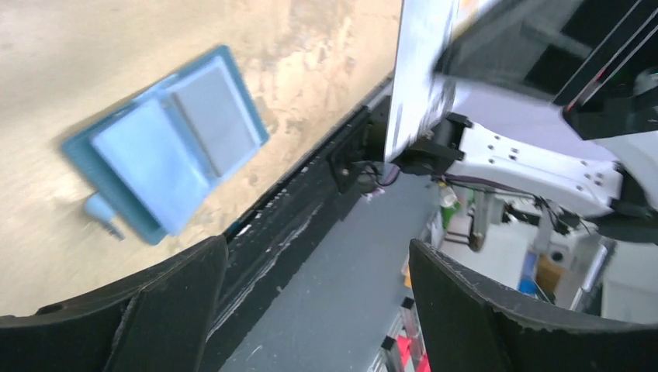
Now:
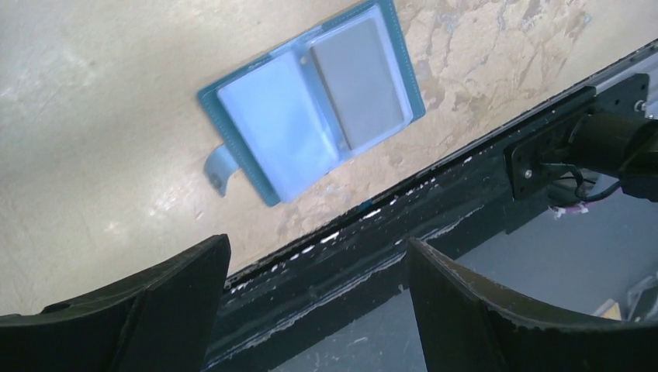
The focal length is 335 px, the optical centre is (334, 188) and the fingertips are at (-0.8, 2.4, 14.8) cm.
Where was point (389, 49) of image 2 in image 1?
[235, 90]
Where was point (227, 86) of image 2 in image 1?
[101, 134]
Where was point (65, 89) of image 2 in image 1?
out of view
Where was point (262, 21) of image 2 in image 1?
[118, 71]
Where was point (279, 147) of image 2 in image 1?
[159, 186]
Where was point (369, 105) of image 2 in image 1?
[227, 136]
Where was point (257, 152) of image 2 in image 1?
[141, 194]
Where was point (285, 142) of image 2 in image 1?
[164, 180]
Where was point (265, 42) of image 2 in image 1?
[125, 90]
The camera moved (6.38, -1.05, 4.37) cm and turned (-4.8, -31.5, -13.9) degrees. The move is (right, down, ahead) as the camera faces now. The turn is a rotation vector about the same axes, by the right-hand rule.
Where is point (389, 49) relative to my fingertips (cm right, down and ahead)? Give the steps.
Same point in image 1: (235, 90)
Lens distortion: small
Without the rotation = (235, 90) rotated by (4.8, 31.5, 13.9) degrees = (454, 58)
Shift in x = 454 - 389 = 65 px
Pixels from centre = 454 - 334 = 120 px
Depth = (focal length * move right - pixels from centre * move ahead) / shift = (335 * 6.38 - 120 * 4.37) / 65 = (2137.3 - 524.4) / 65 = 1612.9 / 65 = 24.8 cm
Right of the camera = (x - centre x) * depth / focal length = (389 - 334) * 24.8 / 335 = 4.1 cm
Down from the camera = (y - centre y) * depth / focal length = (49 - 188) * 24.8 / 335 = -10.3 cm
From the fingertips = (right, down, depth) - fingertips = (4.1, -10.3, 24.8) - (-0.8, 2.4, 14.8) = (4.9, -12.7, 10.0) cm
Is that point where the fingertips would close? no
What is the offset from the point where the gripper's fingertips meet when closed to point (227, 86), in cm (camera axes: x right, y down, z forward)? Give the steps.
Same point in image 1: (101, 134)
Lens distortion: small
Without the rotation = (101, 134) rotated by (4.8, 31.5, 13.9) degrees = (330, 90)
Shift in x = 330 - 227 = 103 px
Pixels from centre = 330 - 334 = -4 px
Depth = (focal length * move right - pixels from centre * move ahead) / shift = (335 * 6.38 - (-4) * 4.37) / 103 = (2137.3 - (-17.48)) / 103 = 2154.78 / 103 = 20.9 cm
Right of the camera = (x - centre x) * depth / focal length = (227 - 334) * 20.9 / 335 = -6.7 cm
Down from the camera = (y - centre y) * depth / focal length = (86 - 188) * 20.9 / 335 = -6.4 cm
From the fingertips = (right, down, depth) - fingertips = (-6.7, -6.4, 20.9) - (-0.8, 2.4, 14.8) = (-5.9, -8.8, 6.1) cm
Is that point where the fingertips would close? no
